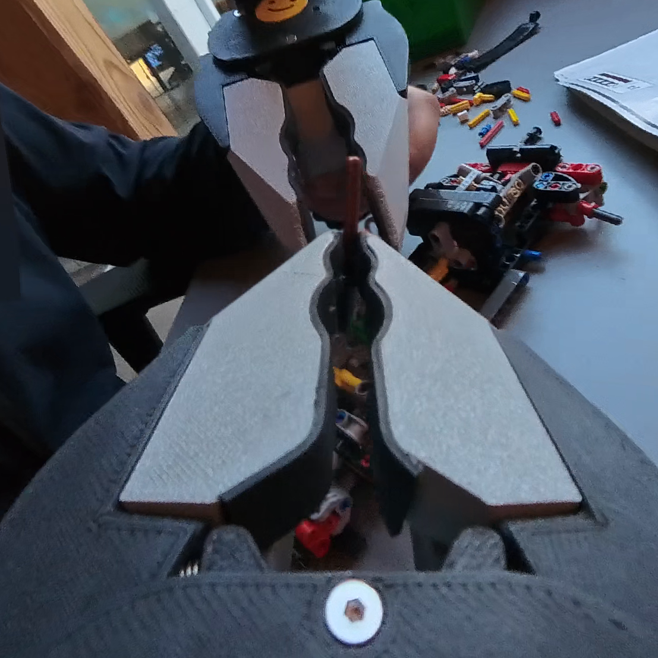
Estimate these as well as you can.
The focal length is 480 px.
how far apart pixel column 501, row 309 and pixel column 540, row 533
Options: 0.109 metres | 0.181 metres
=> 0.181 metres
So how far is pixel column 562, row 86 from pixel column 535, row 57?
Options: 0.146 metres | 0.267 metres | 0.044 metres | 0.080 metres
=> 0.080 metres
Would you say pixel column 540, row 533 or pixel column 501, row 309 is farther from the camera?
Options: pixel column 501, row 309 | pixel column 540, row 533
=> pixel column 501, row 309
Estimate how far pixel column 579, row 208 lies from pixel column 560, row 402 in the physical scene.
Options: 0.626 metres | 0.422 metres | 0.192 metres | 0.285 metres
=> 0.192 metres
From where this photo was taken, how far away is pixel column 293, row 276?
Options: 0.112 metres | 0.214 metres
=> 0.112 metres
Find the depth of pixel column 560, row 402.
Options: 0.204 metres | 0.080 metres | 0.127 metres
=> 0.080 metres
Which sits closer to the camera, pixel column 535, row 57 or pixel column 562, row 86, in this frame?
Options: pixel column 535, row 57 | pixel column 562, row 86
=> pixel column 562, row 86
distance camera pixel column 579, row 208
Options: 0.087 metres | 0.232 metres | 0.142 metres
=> 0.232 metres
